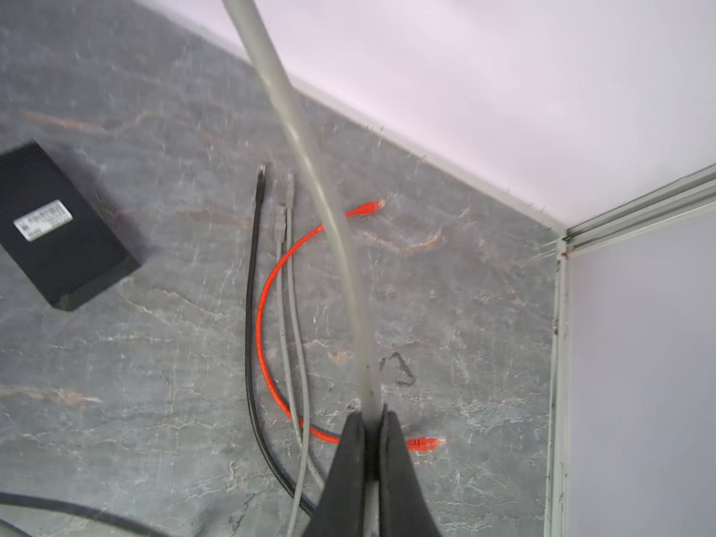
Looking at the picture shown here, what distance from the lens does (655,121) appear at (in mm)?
345

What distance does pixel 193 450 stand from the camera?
28.9 centimetres

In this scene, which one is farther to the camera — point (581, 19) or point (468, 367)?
point (468, 367)

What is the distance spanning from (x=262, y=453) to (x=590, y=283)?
1.737 ft

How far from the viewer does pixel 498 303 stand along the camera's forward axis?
1.429 ft

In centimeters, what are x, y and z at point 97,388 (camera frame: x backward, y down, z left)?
(-28.0, 10.0, 23.1)

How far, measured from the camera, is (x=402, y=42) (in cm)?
35.9

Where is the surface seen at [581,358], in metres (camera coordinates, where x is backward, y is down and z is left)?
(-0.451, 0.128, -0.341)

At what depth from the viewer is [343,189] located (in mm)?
406

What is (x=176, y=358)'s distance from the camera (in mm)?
303

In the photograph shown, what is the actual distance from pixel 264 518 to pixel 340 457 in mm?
289

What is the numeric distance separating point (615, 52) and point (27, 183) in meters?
0.587

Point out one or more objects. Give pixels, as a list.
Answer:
- gray cable (306, 149)

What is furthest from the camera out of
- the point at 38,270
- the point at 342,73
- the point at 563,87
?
the point at 342,73

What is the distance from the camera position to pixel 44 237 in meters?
0.275

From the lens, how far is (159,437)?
11.20 inches

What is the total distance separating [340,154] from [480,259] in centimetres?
25.1

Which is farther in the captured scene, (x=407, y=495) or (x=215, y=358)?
(x=215, y=358)
